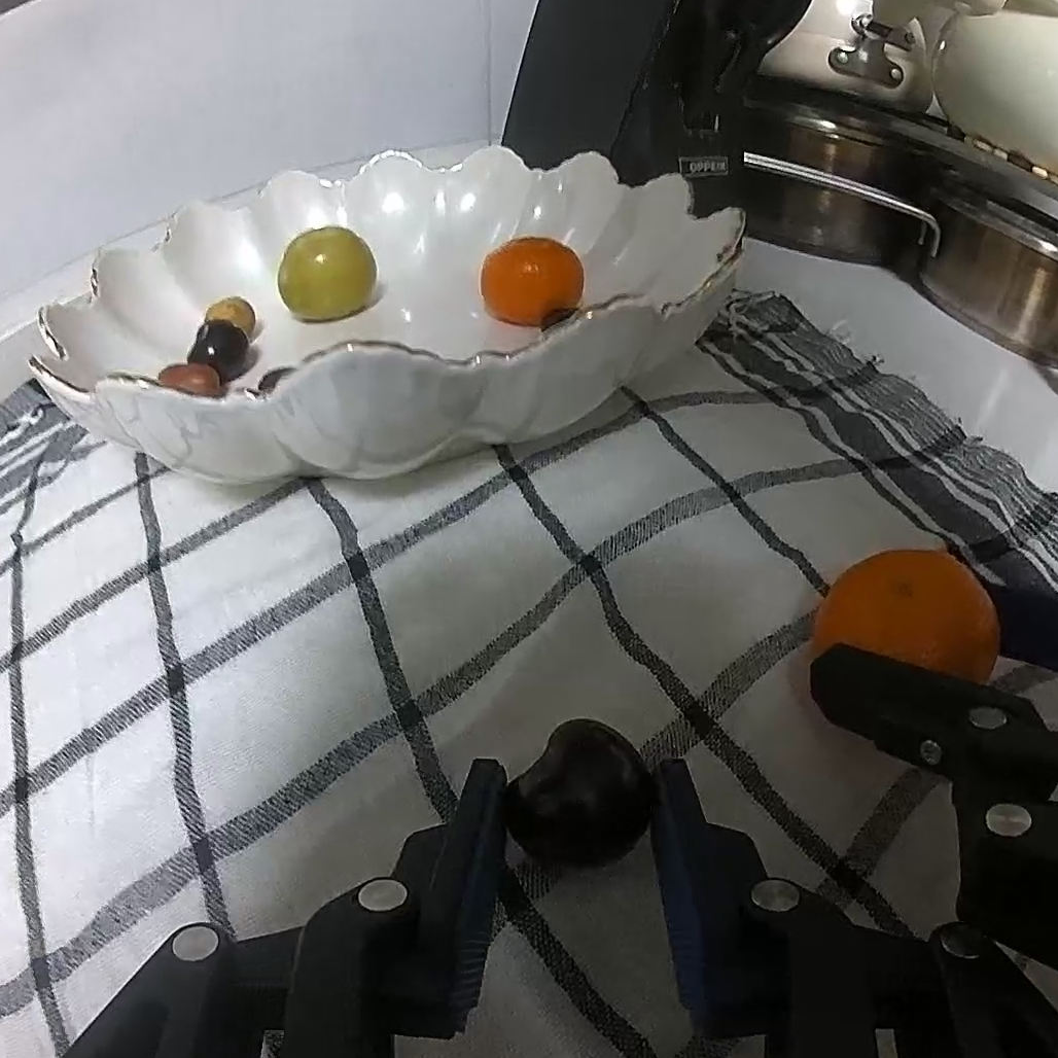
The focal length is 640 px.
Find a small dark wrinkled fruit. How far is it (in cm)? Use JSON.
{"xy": [582, 806], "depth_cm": 10.9}
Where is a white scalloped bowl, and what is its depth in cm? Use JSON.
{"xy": [392, 388], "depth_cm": 13.1}
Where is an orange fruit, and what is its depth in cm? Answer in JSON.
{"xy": [913, 606], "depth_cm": 12.8}
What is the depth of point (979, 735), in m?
0.089
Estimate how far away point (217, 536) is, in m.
0.181
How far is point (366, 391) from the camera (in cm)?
12.9
